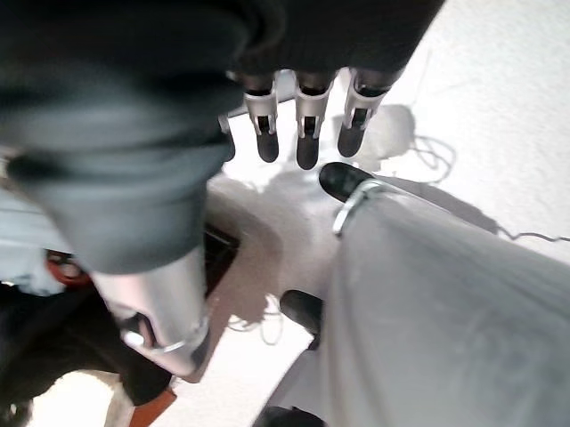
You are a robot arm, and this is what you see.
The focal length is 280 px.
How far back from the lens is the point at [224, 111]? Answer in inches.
2.7 inches.
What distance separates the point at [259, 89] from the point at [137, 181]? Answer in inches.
3.2 inches.
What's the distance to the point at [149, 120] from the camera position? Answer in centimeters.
5.8 centimeters.
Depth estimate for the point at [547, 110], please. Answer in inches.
20.7 inches.
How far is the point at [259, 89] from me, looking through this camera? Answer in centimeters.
12.5 centimeters.
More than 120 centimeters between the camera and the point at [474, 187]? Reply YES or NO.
NO.
